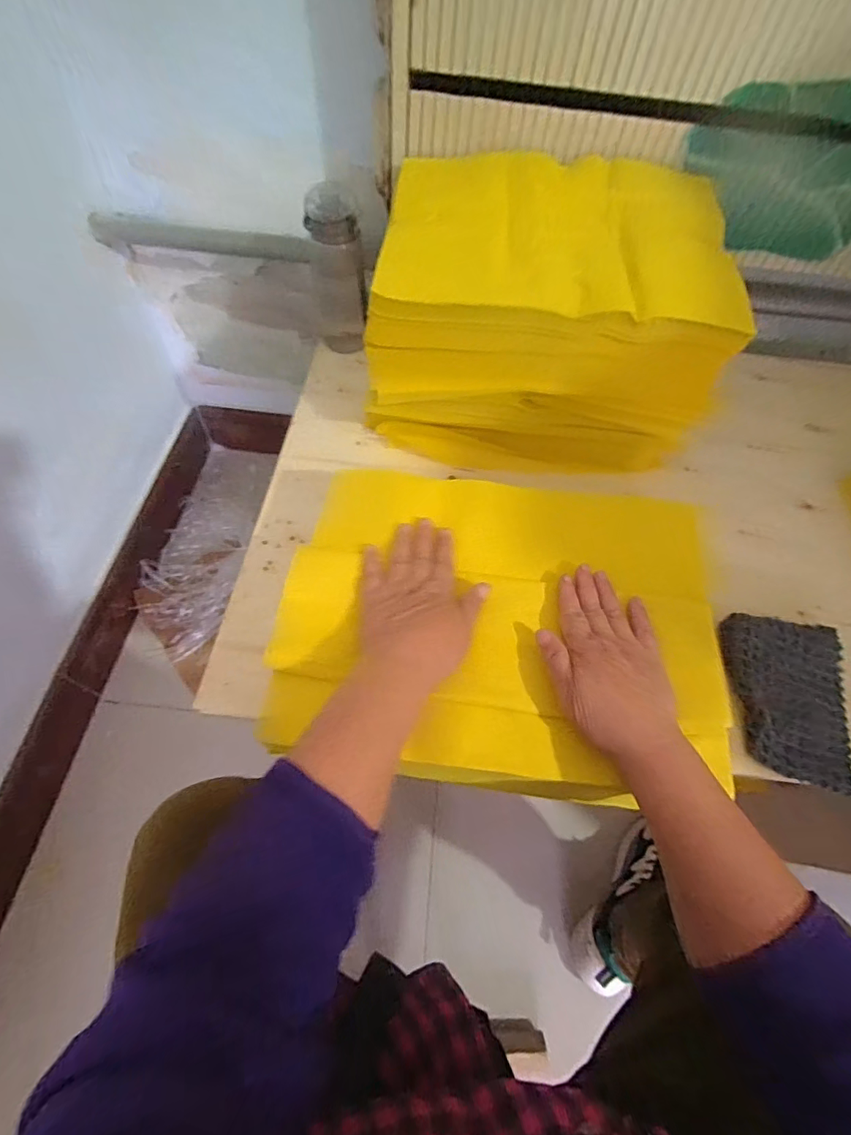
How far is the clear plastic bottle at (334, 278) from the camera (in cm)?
63.4
